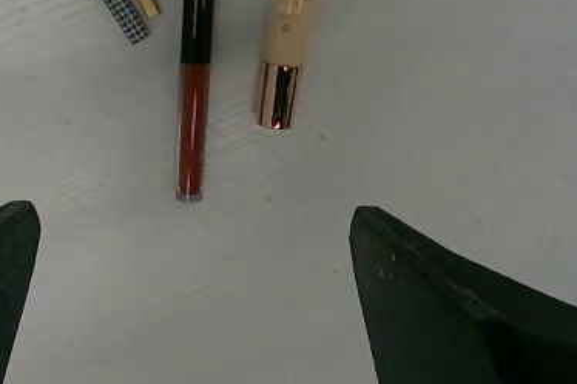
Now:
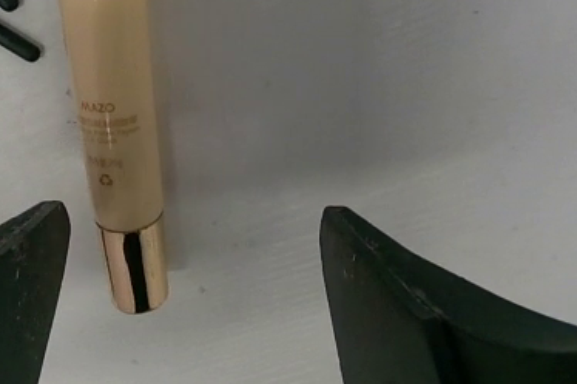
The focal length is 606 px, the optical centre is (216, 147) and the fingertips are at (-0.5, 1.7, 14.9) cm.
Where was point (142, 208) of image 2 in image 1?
[298, 56]
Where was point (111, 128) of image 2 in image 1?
out of view
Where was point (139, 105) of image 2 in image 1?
out of view
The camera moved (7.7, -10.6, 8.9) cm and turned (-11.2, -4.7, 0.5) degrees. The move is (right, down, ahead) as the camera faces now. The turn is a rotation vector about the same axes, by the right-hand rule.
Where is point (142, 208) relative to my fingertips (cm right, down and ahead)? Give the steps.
Match in image 1: (298, 56)
Lens distortion: small
Without the rotation = (298, 56) rotated by (11.2, 4.7, -0.5) degrees = (354, -74)
Parallax in y = -74 - 208 = -282 px
Pixels from centre = -74 - 147 = -221 px
Depth = (focal length × move down - pixels from centre × move ahead) / parallax = (606 × (-10.6) - (-221) × 8.9) / (-282) = (-6423.6 - (-1966.9)) / (-282) = -4456.7 / (-282) = 15.8 cm
Right of the camera = (x - centre x) × depth / focal length = (142 - 216) × 15.8 / 606 = -1.9 cm
Down from the camera = (y - centre y) × depth / focal length = (208 - 147) × 15.8 / 606 = 1.6 cm
Offset = (right, down, depth) - fingertips = (-1.9, 1.6, 15.8) - (-0.5, 1.7, 14.9) = (-1.4, -0.1, 0.9) cm
Would the fingertips close on that exact spot? maybe
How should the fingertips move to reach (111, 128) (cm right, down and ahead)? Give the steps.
Match in image 1: out of view, so can't triangulate
Depth by eye ≈ 14.0 cm
Right of the camera = (x - centre x) × depth / focal length = (111 - 216) × 14.0 / 606 = -2.4 cm
Down from the camera = (y - centre y) × depth / focal length = (128 - 147) × 14.0 / 606 = -0.4 cm
Offset = (right, down, depth) - fingertips = (-2.4, -0.4, 14.0) - (-0.5, 1.7, 14.9) = (-1.9, -2.1, -0.9) cm
Would the fingertips close on that exact spot? no
